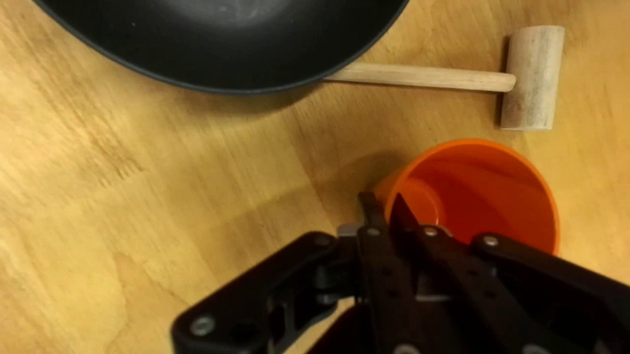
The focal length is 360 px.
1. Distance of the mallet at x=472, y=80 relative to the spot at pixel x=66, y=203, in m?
0.240 m
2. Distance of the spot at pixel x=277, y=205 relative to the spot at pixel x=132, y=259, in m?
0.085 m
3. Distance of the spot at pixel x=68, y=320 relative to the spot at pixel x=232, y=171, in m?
0.118 m
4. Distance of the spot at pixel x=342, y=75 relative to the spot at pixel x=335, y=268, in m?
0.125 m
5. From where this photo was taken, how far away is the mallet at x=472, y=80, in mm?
223 mm
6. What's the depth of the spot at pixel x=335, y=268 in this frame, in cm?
11.9 cm
